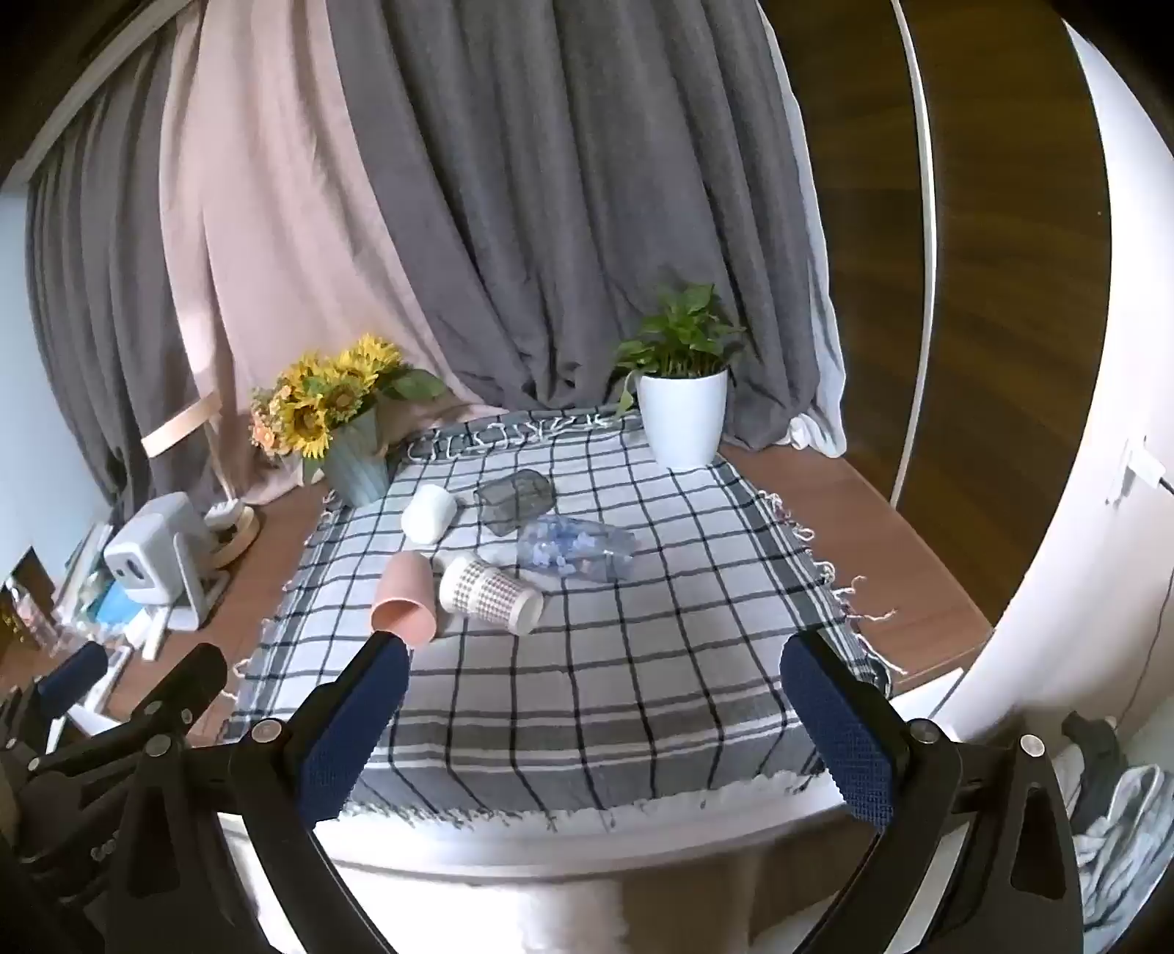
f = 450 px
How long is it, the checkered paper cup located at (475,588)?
11.1 centimetres

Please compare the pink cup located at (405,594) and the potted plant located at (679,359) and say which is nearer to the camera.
the pink cup

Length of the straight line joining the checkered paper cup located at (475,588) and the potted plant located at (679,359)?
42.3 centimetres

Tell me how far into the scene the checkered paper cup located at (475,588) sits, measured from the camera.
44.6 centimetres

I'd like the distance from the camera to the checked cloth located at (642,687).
39.1 centimetres

